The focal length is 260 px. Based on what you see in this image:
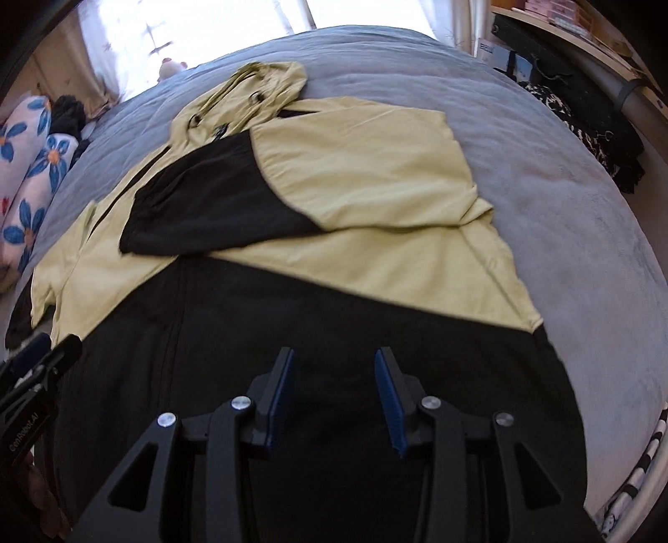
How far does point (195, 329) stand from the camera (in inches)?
6.87

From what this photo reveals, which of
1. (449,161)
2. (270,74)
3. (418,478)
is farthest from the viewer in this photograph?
(270,74)

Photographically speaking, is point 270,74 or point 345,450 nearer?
point 345,450

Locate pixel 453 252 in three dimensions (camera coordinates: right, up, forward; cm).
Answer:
(9.2, 2.8, 18.4)

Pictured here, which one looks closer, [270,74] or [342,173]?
[342,173]

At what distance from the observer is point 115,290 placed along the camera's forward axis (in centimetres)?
20.2

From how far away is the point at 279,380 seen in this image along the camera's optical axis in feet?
0.294

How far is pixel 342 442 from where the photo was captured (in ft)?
0.417

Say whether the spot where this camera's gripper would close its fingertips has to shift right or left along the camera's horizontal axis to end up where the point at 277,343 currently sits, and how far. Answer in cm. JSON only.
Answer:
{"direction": "left", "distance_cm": 3.9}

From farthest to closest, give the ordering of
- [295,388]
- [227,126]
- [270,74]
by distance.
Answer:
[270,74] > [227,126] > [295,388]

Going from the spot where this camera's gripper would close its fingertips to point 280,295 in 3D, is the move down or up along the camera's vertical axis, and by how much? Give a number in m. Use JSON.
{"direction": "up", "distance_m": 0.031}

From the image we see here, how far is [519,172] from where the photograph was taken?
0.233m

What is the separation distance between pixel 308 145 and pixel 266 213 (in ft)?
0.394

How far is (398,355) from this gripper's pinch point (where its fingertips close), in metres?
0.046

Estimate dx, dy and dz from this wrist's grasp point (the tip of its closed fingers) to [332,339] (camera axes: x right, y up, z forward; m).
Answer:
(-0.003, 0.003, 0.033)

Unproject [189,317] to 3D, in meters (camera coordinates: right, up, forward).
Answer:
(-0.118, -0.024, 0.182)

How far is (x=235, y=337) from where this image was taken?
16.7 centimetres

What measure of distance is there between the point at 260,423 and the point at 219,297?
140mm

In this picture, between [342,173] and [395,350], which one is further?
[342,173]

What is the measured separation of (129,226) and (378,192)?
0.301m

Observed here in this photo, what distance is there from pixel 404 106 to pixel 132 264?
426mm

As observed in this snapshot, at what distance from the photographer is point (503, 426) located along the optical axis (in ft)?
0.193

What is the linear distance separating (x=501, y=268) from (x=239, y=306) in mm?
202

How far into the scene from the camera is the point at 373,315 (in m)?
0.169

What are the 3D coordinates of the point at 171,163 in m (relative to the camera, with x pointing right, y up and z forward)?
(-0.232, 0.176, 0.275)

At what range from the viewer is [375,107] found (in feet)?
0.931

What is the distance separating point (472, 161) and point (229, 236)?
0.281m
